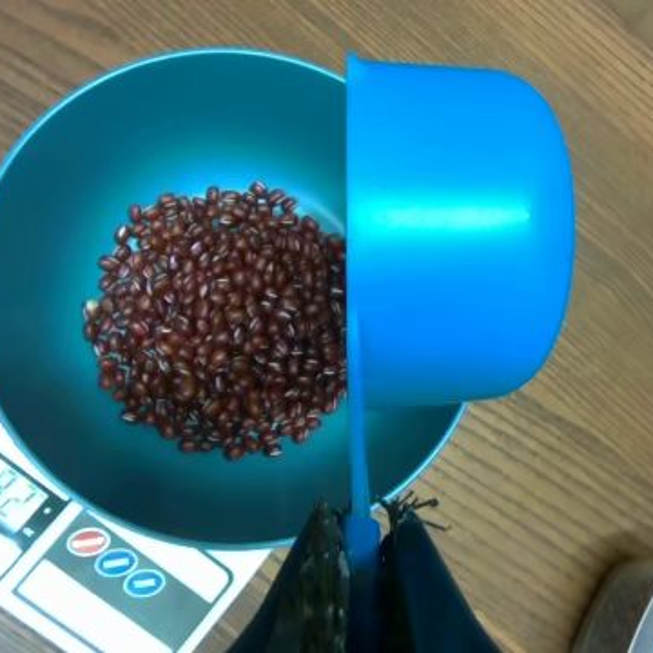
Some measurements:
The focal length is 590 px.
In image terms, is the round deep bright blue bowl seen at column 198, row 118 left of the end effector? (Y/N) Y
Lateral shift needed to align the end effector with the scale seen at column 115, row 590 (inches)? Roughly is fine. left 4 in
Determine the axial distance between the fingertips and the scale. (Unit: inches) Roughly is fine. around 4 in
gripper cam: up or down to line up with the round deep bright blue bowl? up
